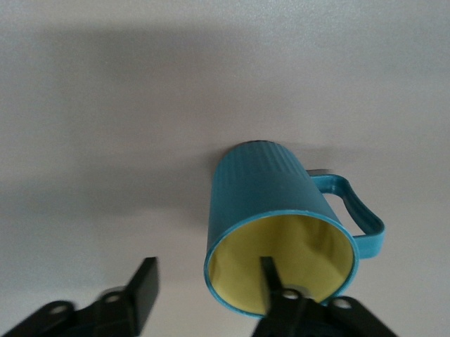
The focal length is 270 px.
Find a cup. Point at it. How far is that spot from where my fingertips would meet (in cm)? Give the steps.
Where the fingertips would meet: at (208, 268), depth: about 16.4 cm
Cup: at (271, 210), depth: about 12.7 cm
Ahead = object depth - fingertip depth = 12.7 - 16.4 = -3.7 cm
Right of the fingertips: about 3.1 cm
Down from the fingertips: about -4.0 cm
Distance = sqrt(ahead^2 + right^2 + down^2) = sqrt((-3.7)^2 + 3.1^2 + (-4.0)^2) = 6.3 cm
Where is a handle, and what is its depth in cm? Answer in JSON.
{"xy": [332, 184], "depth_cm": 21.2}
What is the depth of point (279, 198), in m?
0.135
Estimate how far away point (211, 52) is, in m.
0.174
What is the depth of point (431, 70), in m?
0.184
